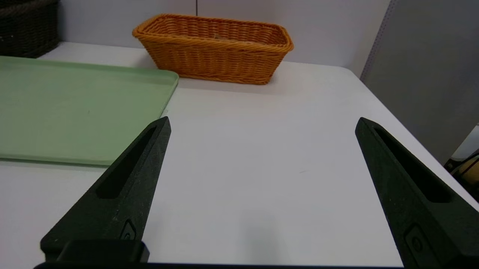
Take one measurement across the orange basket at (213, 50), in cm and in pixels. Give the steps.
Real size ≈ 25.9 cm
Edge pixels: (140, 42), (284, 56)
Size in pixels = √((284 - 140)² + (56 - 42)²) = 145 px
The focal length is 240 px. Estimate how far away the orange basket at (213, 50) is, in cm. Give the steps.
Depth = focal length · real size / size in pixels = 240 · 25.9 / 145 = 42.9 cm
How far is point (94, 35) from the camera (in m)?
0.586
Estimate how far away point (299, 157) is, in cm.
32.1
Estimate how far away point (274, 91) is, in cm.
47.5
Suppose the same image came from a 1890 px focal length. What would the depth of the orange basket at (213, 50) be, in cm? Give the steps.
Depth = focal length · real size / size in pixels = 1890 · 25.9 / 145 = 337.6 cm
